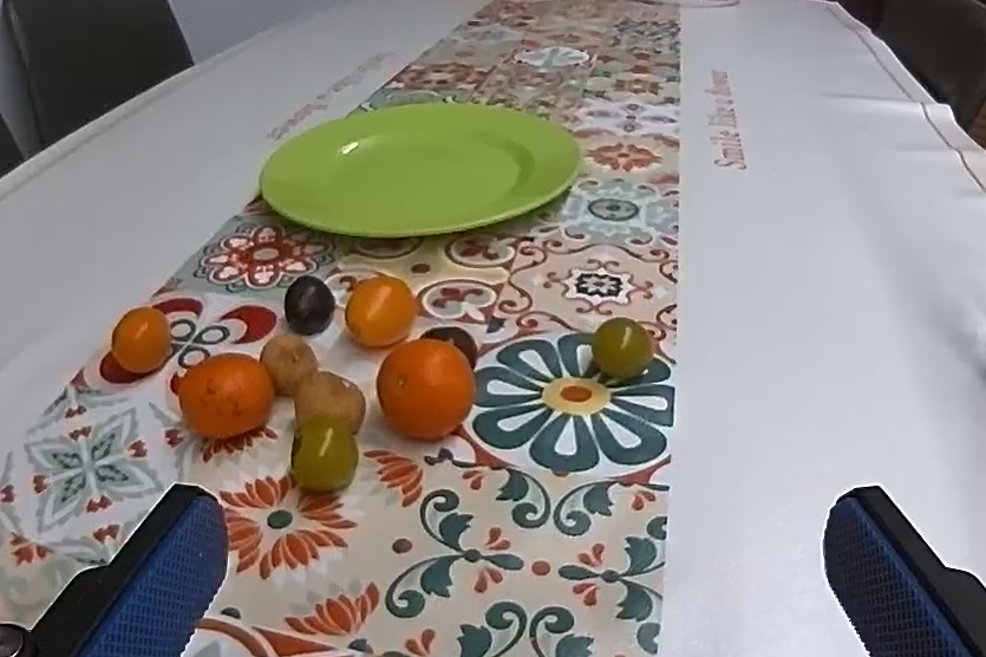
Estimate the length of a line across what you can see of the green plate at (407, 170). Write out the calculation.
True span ≈ 21.8 cm
Edges: (262, 170), (576, 170)
Span in pixels = 576 − 262 = 314 px
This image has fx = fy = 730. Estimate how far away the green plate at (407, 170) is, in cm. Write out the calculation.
Depth = focal length × true span / span in pixels = 730 × 21.8 / 314 = 50.7 cm
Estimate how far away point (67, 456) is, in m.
0.273
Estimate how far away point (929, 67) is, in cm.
77.1
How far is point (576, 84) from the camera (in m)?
0.698
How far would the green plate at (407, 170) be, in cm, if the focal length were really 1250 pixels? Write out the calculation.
Depth = focal length × true span / span in pixels = 1250 × 21.8 / 314 = 86.8 cm
